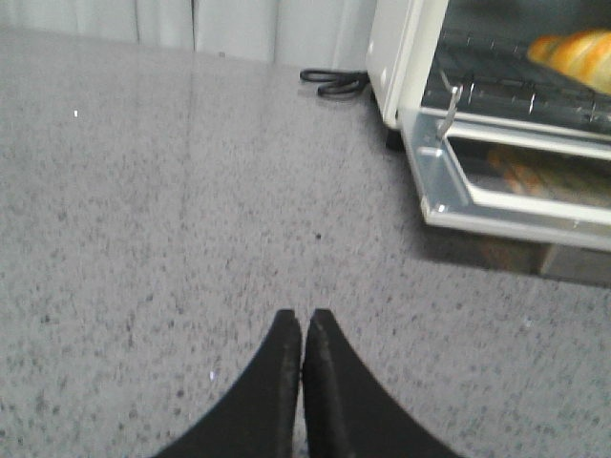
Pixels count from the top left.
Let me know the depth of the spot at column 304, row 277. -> 240 mm.
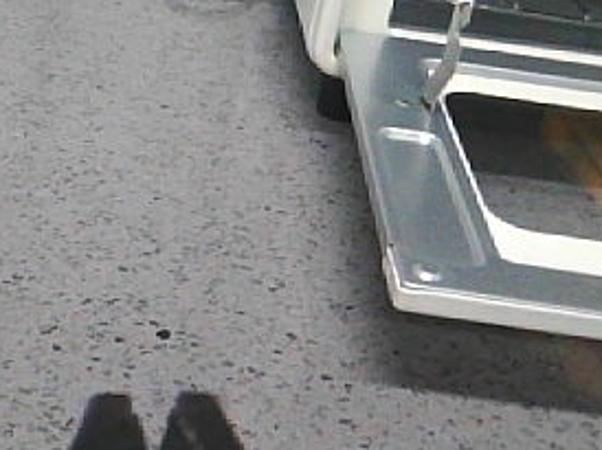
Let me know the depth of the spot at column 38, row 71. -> 419 mm.
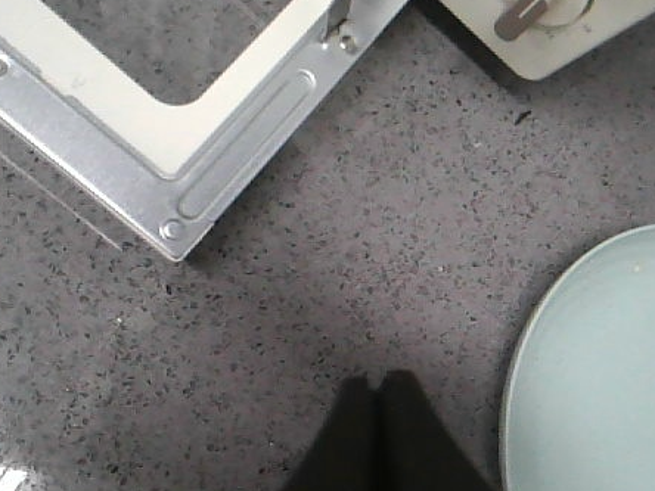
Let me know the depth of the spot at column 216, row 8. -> 301 mm.
